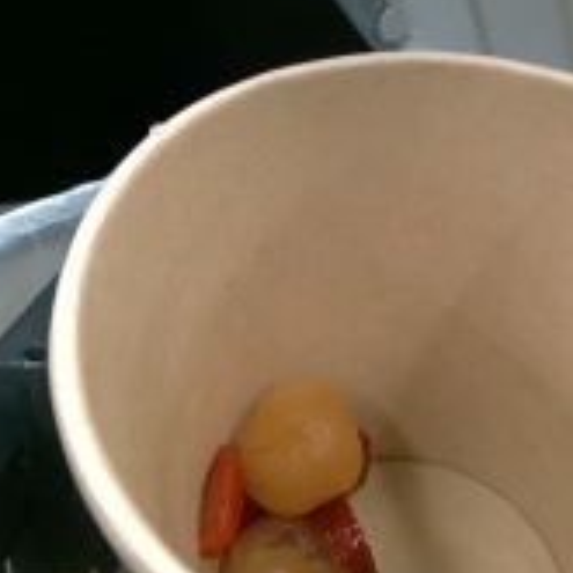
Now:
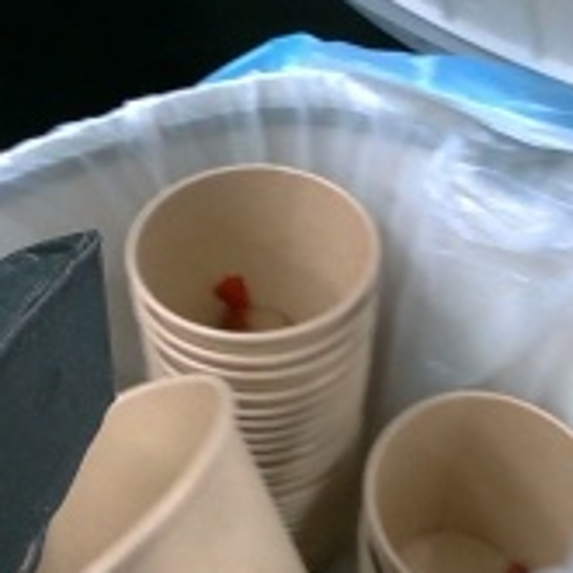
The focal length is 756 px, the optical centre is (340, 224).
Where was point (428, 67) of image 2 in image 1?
hidden
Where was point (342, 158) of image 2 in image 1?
hidden
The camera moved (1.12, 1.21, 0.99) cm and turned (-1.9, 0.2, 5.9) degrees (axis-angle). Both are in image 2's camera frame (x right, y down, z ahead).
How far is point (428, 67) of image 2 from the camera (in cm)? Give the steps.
Same point in image 1: hidden, so can't triangulate
Depth ~ 22.6 cm
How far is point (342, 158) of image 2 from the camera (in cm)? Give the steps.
Same point in image 1: hidden, so can't triangulate
Depth ~ 26.8 cm
